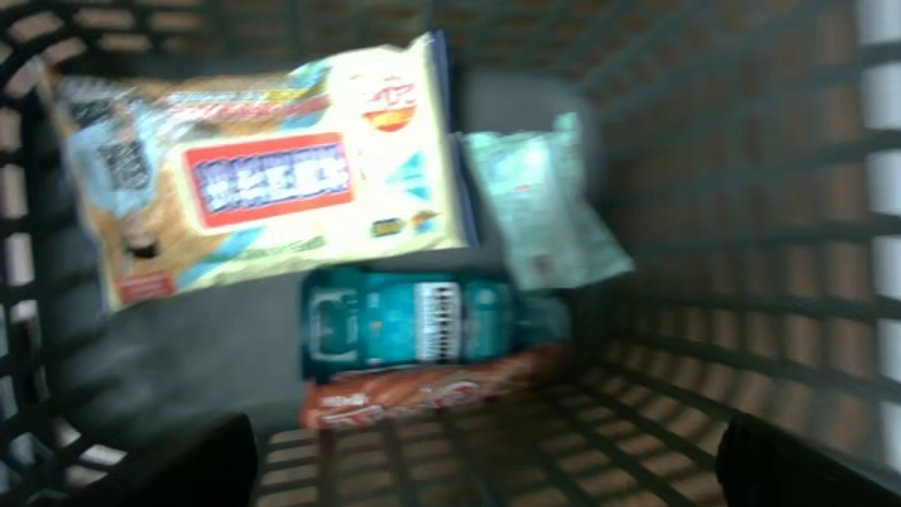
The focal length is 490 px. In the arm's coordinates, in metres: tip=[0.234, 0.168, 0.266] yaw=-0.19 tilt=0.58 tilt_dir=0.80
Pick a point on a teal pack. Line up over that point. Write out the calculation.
Teal pack: at (387, 321)
Going straight down, the gripper lands at: (359, 332)
Gap right in the picture ≈ 0.016 m
Gap up in the picture ≈ 0.006 m
Picture right, in the arm's axes = (cos(yaw), sin(yaw)) = (cos(-0.19), sin(-0.19)) = (0.982, -0.189)
Picture up, in the arm's axes = (-sin(yaw), cos(yaw)) = (0.189, 0.982)
Move = gap right * picture right + gap up * picture up = 0.016 * (0.982, -0.189) + 0.006 * (0.189, 0.982) = (0.017, 0.003) m
Goal = tip + move = (0.234, 0.168) + (0.017, 0.003) = (0.251, 0.171) m
Length of the move = sqrt(0.017^2 + 0.003^2) = 0.017 m
Lined up already (within 0.02 m)? 0.017 < 0.02, so yes
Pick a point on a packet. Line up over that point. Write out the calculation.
Packet: at (267, 174)
Going straight down, the gripper lands at: (359, 332)
Gap right in the picture ≈ -0.053 m
Gap up in the picture ≈ 0.090 m
Picture right, in the arm's axes = (cos(yaw), sin(yaw)) = (cos(-0.19), sin(-0.19)) = (0.982, -0.189)
Picture up, in the arm's axes = (-sin(yaw), cos(yaw)) = (0.189, 0.982)
Move = gap right * picture right + gap up * picture up = -0.053 * (0.982, -0.189) + 0.090 * (0.189, 0.982) = (-0.035, 0.098) m
Goal = tip + move = (0.234, 0.168) + (-0.035, 0.098) = (0.199, 0.266) m
Length of the move = sqrt((-0.035)^2 + 0.098^2) = 0.104 m
Lined up already (within 0.02 m)? 0.104 >= 0.02, so no
